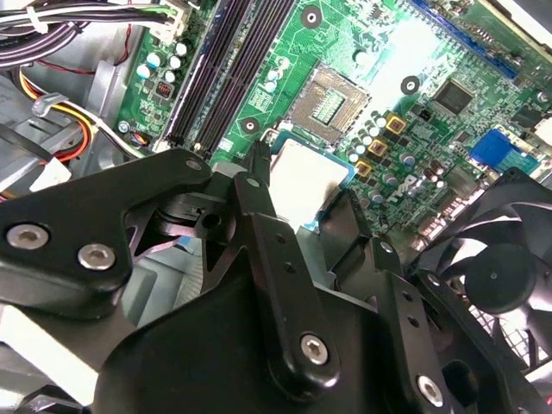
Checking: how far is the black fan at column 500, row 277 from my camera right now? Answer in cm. 16.8 cm.
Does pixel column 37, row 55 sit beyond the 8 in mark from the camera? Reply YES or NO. NO.
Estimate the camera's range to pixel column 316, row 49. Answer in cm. 20.5 cm.
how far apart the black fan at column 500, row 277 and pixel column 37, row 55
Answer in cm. 24.6 cm.
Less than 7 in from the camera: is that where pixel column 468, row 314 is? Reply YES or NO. YES.
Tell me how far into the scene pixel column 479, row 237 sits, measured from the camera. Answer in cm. 19.9 cm.
